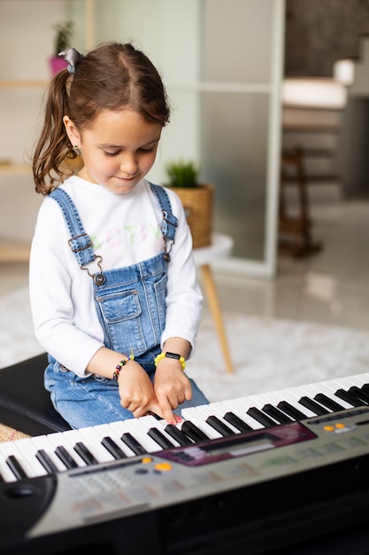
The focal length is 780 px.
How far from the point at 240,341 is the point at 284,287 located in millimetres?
1115

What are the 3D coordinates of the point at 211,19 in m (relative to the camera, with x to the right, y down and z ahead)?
(0.15, -1.50, 4.54)

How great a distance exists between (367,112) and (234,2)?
4.24 meters

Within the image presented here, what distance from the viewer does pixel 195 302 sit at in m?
1.56

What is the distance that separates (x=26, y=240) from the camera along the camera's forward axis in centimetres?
507

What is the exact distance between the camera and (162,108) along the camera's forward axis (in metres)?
1.31

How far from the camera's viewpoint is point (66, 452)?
40.1 inches

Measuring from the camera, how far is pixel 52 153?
1523 mm

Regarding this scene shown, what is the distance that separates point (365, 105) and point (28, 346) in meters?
6.00

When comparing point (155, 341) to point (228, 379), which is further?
point (228, 379)

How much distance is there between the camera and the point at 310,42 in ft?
23.8

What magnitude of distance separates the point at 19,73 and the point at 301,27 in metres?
3.31

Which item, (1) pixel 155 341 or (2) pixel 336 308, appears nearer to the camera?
(1) pixel 155 341

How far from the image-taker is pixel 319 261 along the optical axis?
5129mm

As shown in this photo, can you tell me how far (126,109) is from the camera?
1.27 metres

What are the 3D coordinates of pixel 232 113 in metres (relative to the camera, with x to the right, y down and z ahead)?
(0.28, -0.97, 4.62)

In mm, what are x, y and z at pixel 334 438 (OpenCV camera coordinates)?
(193, 207, 1009)

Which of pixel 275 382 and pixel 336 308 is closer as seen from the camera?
pixel 275 382

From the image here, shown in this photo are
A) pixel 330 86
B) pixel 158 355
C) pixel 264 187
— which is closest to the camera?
pixel 158 355

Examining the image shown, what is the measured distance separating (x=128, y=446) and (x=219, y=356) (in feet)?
7.14

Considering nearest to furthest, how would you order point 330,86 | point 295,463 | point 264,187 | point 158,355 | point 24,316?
point 295,463 < point 158,355 < point 24,316 < point 264,187 < point 330,86

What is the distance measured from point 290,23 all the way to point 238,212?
127 inches

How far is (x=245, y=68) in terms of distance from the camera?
14.8ft
